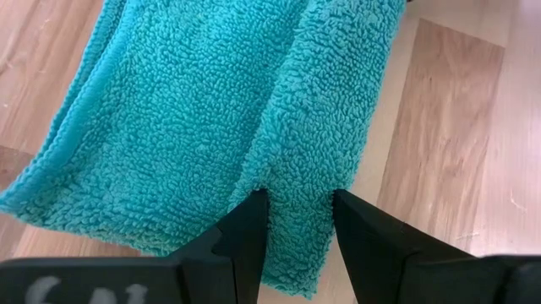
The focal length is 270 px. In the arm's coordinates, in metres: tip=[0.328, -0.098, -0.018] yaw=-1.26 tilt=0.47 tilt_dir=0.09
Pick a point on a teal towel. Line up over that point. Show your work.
Teal towel: pixel (297, 198)
Going straight down, the gripper lands at: (298, 202)
Offset right in the picture ≈ -0.001 m
Offset up in the picture ≈ 0.003 m
Picture right, in the arm's axes = (cos(yaw), sin(yaw)) = (cos(-1.26), sin(-1.26)) = (0.306, -0.952)
Picture up, in the arm's axes = (-sin(yaw), cos(yaw)) = (0.952, 0.306)
Move = offset right · picture right + offset up · picture up = -0.001 · (0.306, -0.952) + 0.003 · (0.952, 0.306) = (0.003, 0.002) m
Target = tip + move = (0.328, -0.098) + (0.003, 0.002) = (0.331, -0.096) m
Length of the move = √(0.003² + 0.002²) = 0.004 m
Lined up before the move (within 0.02 m)? 0.004 < 0.02, so yes
